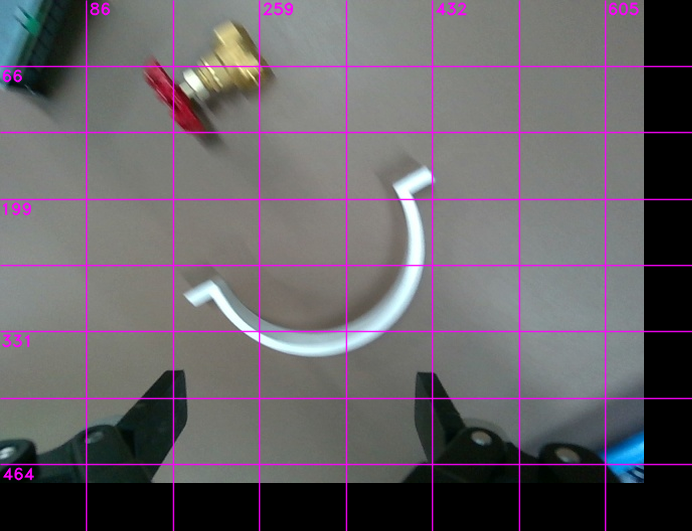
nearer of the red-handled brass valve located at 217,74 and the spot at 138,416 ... The spot at 138,416.
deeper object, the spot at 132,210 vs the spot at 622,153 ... The spot at 132,210.
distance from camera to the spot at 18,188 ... 31.3 centimeters.
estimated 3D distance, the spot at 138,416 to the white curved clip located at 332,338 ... 19.3 centimeters.
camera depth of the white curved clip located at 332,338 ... 29.8 centimeters.
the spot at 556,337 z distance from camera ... 29.7 centimeters.
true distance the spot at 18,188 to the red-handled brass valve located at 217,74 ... 19.8 centimeters.
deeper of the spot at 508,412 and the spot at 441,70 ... The spot at 508,412.
